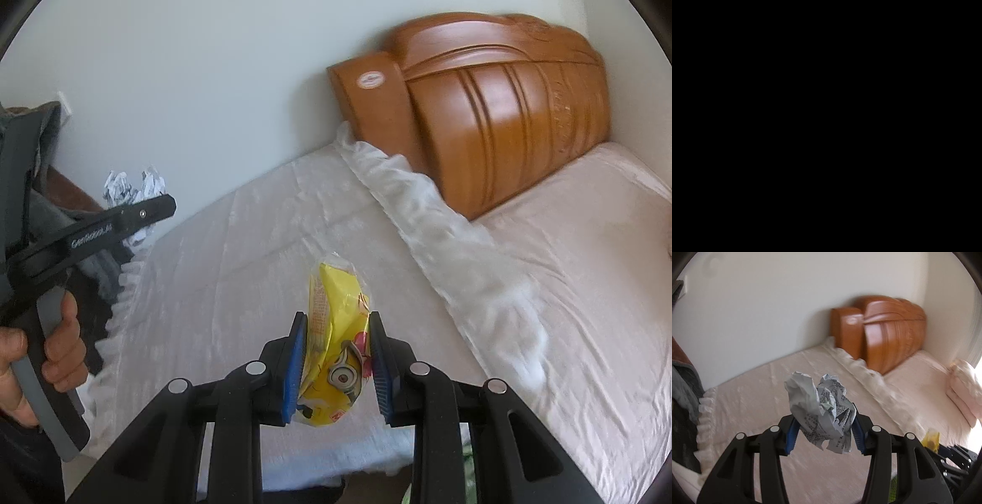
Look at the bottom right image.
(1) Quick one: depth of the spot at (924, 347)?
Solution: 119 centimeters
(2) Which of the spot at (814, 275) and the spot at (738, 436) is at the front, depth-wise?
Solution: the spot at (738, 436)
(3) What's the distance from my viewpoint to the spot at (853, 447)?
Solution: 25 centimeters
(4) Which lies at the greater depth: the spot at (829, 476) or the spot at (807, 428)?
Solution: the spot at (829, 476)
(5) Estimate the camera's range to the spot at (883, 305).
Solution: 53 centimeters
